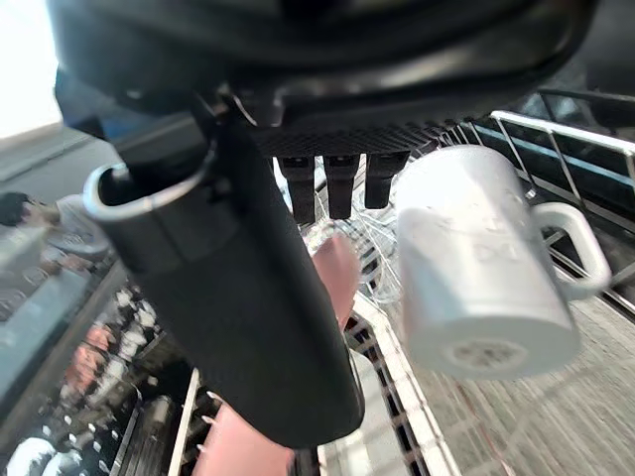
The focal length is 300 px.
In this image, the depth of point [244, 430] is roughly 13.1 centimeters.
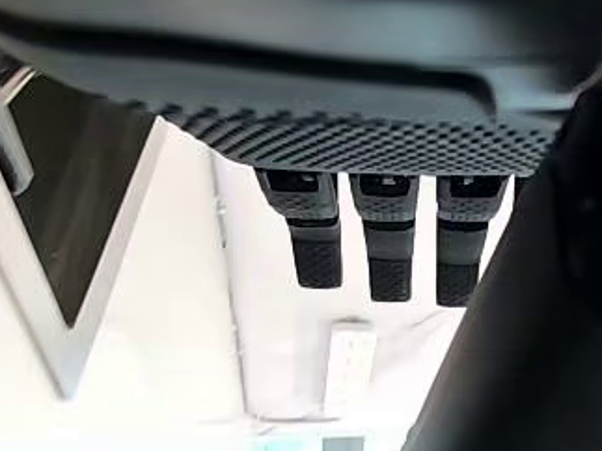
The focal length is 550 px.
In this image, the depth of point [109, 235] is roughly 37.2 centimeters.
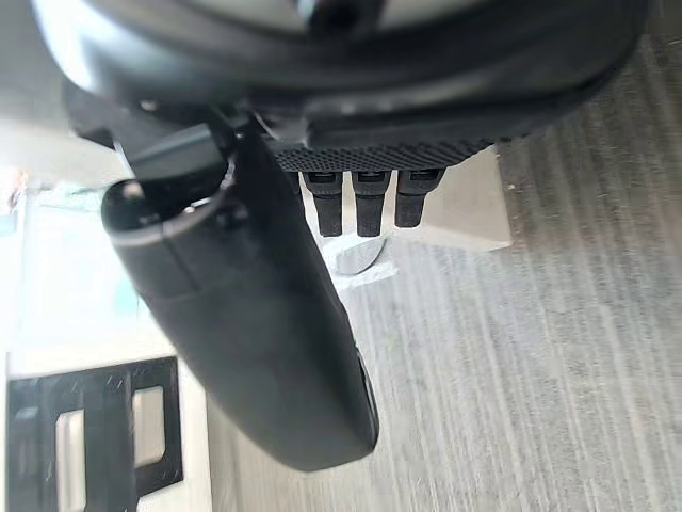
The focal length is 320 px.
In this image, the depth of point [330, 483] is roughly 96.6 centimeters.
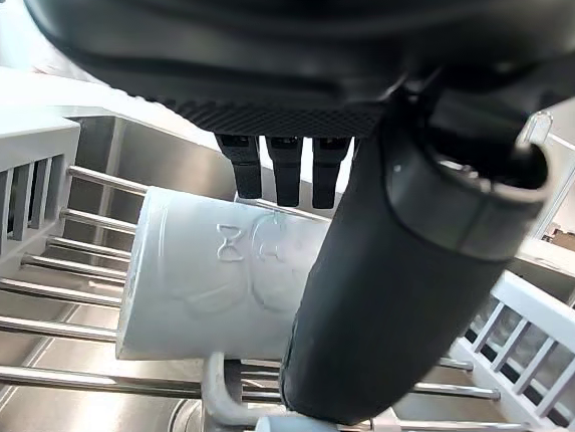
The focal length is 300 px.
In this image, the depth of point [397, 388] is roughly 7.0 centimeters.
